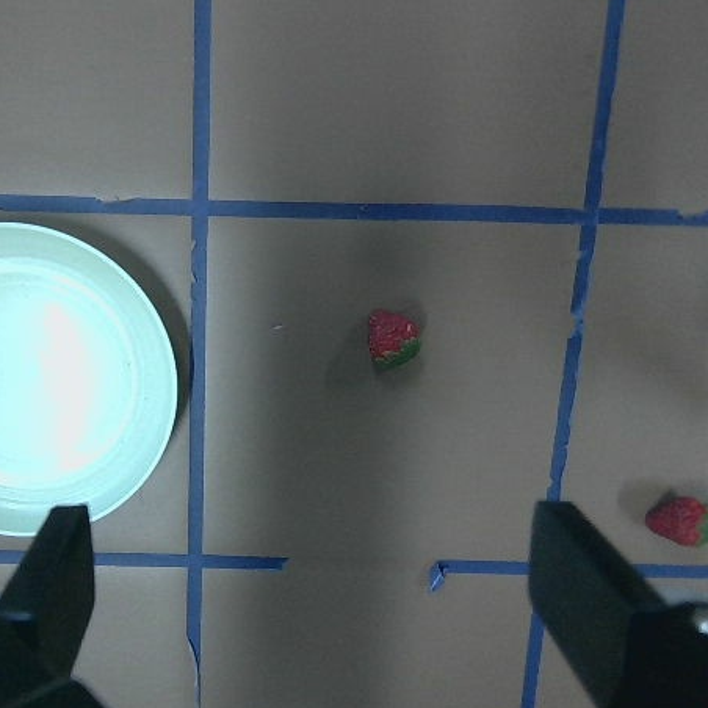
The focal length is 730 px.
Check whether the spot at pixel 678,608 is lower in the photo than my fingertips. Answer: yes
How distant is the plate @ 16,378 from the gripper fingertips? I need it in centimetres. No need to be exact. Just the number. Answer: 35
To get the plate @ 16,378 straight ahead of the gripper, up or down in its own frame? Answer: down
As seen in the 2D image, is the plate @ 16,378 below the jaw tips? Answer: no
